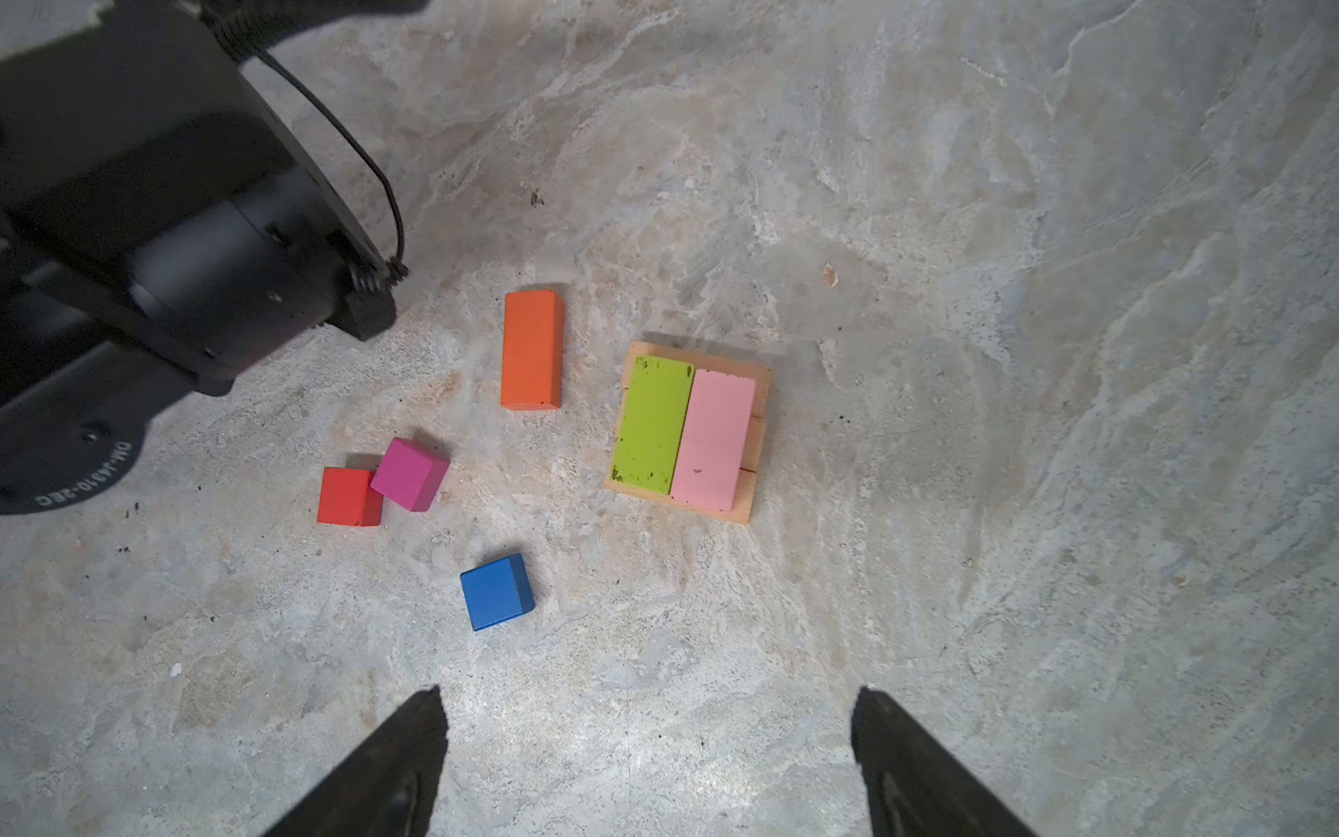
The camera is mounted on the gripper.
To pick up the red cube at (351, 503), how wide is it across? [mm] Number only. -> 34
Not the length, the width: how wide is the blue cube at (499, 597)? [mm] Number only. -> 34
